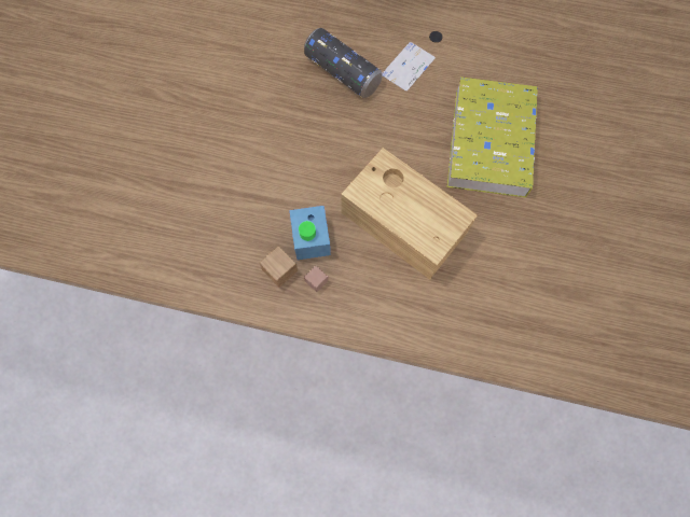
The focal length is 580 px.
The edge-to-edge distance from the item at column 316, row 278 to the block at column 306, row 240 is 0.8 in.
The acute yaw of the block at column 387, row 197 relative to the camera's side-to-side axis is 39°.
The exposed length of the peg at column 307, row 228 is 0.7 in.
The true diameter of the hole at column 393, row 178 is 1.2 in.
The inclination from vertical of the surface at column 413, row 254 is 1°.
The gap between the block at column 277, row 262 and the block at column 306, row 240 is 0.4 in.
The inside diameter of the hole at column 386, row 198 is 0.8 in.
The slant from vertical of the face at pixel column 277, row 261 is 90°.
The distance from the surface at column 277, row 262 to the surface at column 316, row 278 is 2.4 in.
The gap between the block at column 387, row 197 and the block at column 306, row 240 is 1.1 in.
